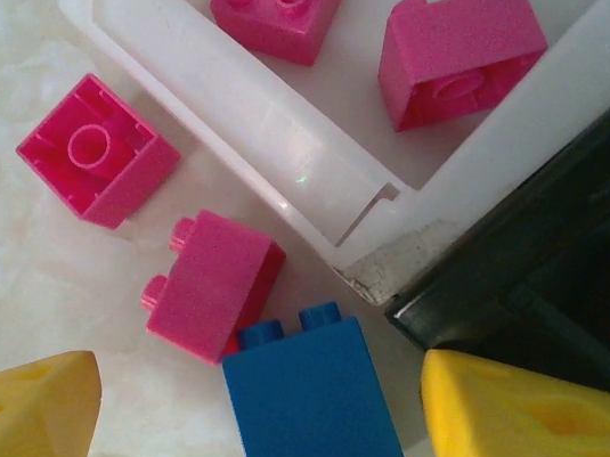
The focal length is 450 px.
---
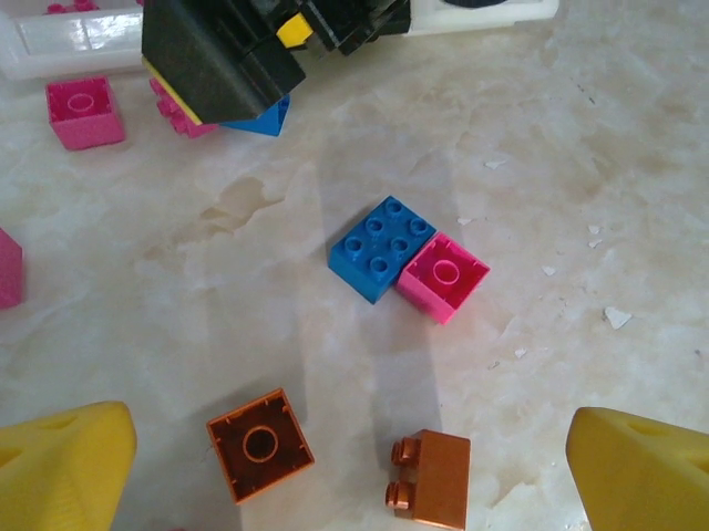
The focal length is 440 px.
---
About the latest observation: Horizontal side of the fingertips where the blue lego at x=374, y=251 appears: right
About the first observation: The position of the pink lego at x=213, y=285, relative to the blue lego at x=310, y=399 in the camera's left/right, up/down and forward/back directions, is 1 in left, 1 in up and 0 in forward.
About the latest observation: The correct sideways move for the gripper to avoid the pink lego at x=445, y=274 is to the left.
